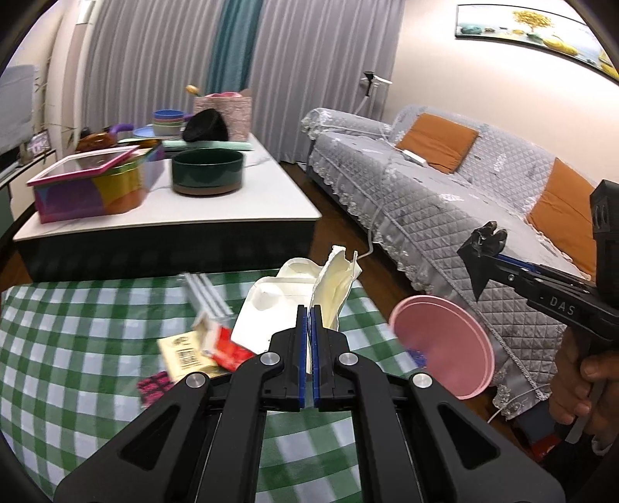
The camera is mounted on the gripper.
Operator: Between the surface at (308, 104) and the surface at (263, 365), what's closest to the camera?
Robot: Looks like the surface at (263, 365).
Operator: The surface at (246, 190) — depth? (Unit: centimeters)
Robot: It's about 41.8 cm away.
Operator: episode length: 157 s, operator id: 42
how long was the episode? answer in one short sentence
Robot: the episode was 157 s long.
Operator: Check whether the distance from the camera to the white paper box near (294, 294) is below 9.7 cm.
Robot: No.
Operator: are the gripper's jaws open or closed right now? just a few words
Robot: nearly closed
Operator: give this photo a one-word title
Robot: livingroom
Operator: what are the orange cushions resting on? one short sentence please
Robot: the orange cushions are on the grey quilted sofa.
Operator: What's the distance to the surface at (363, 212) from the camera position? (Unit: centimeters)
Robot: Close to 113.0 cm.
